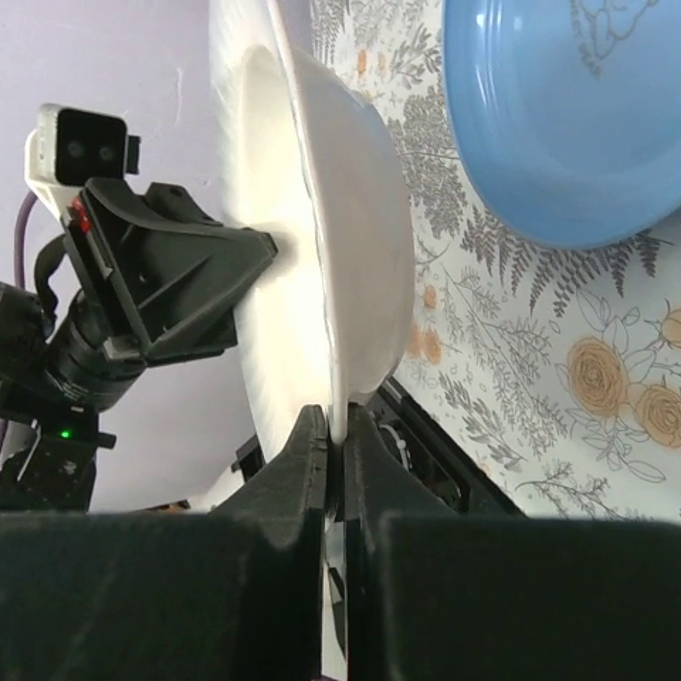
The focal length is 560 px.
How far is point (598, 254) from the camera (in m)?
0.26
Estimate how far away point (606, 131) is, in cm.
23.5
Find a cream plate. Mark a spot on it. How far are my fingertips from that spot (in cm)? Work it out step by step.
Where the fingertips would meet: pixel (338, 418), depth ≈ 14.9 cm
Cream plate: pixel (312, 176), depth ≈ 11.6 cm
Ahead = object depth - fingertip depth = 11.6 - 14.9 = -3.3 cm
Right of the fingertips ≈ -0.5 cm
Down from the fingertips ≈ -5.4 cm
Distance = √(ahead² + right² + down²) = √((-3.3)² + (-0.5)² + (-5.4)²) = 6.3 cm
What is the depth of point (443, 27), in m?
0.30
